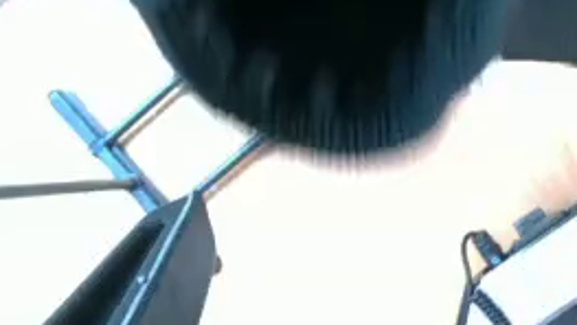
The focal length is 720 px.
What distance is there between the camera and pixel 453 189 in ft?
3.861

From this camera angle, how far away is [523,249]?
1011 millimetres

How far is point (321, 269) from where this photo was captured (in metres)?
1.226

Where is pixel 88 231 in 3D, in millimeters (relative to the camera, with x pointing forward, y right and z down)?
(1298, -330, 121)

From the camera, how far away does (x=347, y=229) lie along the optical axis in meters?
1.215

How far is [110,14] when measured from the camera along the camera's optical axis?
50.25 inches

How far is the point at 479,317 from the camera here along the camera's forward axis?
101.2 centimetres

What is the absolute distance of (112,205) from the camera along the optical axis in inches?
50.64

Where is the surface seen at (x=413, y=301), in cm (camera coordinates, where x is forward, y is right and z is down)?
(118.8, 21.3, 23.6)

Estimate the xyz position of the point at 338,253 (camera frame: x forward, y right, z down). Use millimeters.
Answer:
(1218, 89, 154)

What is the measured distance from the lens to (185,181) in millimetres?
1252

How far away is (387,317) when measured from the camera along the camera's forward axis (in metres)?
1.198
